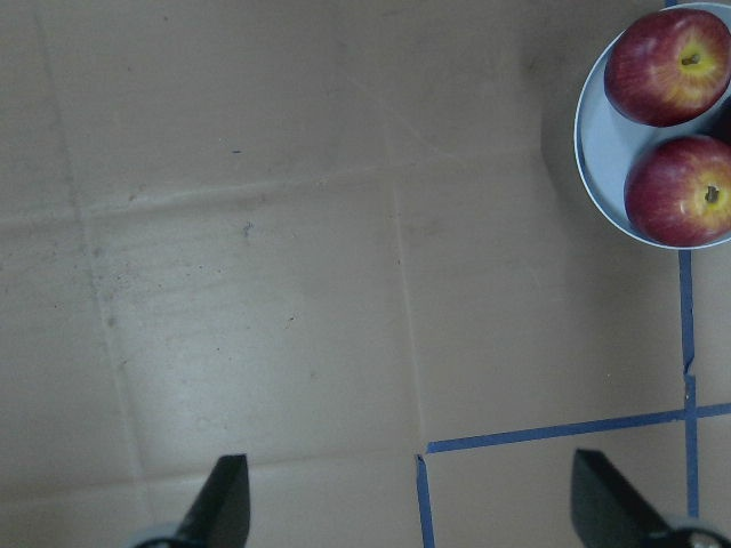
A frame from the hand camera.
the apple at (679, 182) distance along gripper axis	8.3 in
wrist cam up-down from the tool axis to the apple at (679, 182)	Up: 4.0 in
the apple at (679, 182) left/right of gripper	Right
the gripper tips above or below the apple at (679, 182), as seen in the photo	Below
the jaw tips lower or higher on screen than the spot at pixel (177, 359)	Lower
